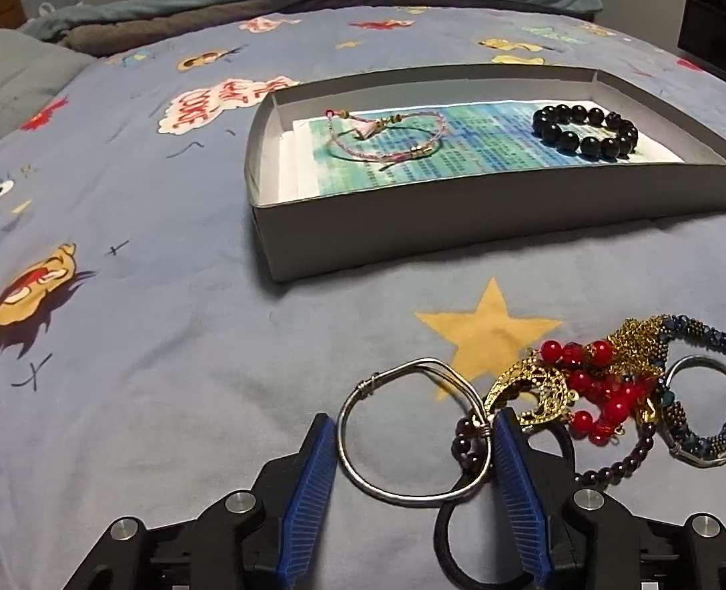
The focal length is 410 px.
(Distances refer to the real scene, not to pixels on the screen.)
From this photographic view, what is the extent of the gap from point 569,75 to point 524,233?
241 mm

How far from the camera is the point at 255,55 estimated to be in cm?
54.3

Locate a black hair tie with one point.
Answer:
(470, 555)

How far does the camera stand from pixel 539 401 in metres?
0.124

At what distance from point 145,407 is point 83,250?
147mm

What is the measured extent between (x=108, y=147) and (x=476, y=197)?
358 millimetres

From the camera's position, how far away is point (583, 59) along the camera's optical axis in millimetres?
489

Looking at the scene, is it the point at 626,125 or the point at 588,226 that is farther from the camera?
the point at 626,125

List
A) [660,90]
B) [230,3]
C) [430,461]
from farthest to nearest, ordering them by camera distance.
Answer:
[230,3], [660,90], [430,461]

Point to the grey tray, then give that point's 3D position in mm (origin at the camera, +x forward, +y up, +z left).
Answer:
[484, 228], at (165, 28, -50)

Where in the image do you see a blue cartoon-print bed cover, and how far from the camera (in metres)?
(163, 415), 0.123 metres

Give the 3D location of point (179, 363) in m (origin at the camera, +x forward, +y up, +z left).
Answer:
(0.137, -0.023, 0.067)

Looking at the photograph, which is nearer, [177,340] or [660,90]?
[177,340]

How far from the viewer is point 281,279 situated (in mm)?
164

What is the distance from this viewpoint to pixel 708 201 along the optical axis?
174 mm

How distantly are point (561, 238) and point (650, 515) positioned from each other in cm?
12.4

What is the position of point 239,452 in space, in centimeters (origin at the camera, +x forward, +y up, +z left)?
(11.6, -4.7, 3.9)

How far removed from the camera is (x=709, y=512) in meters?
0.089

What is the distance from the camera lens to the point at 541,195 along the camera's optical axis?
156 millimetres

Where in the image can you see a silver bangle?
(410,435)

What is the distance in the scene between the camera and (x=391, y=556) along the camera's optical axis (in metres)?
0.097
